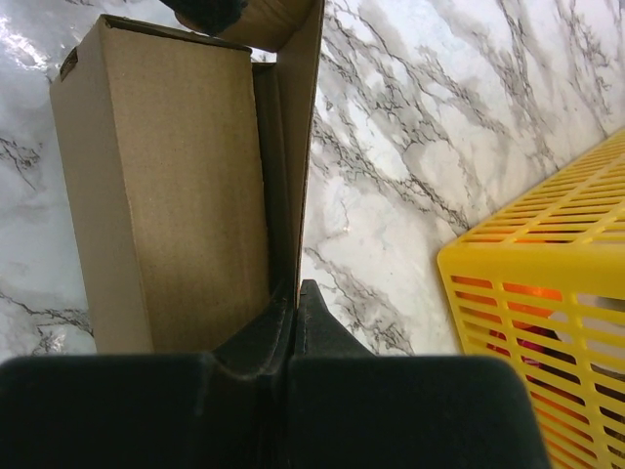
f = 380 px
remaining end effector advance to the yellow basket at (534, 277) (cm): 4.7
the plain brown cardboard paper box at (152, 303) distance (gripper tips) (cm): 5.3
